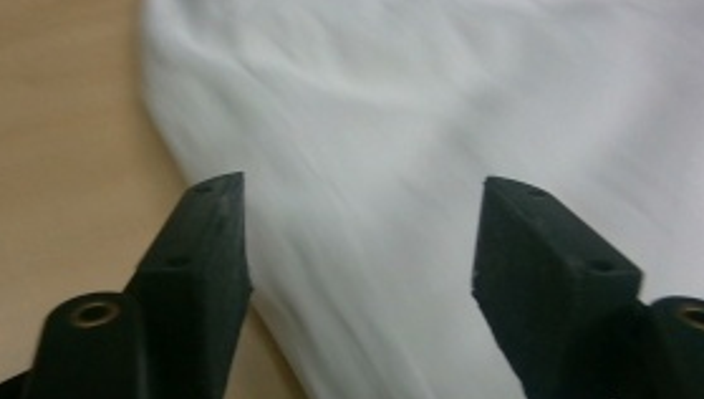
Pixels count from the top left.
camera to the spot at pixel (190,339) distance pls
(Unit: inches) 2.9in, roughly.
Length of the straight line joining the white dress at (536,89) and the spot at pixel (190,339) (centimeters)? About 23.4cm, straight-line.
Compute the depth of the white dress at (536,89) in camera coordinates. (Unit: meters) It's 0.267m away.
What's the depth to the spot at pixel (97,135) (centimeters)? Roughly 21.3cm.
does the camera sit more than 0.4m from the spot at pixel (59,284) no
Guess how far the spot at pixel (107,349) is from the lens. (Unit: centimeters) Roughly 6.1cm from the viewpoint.
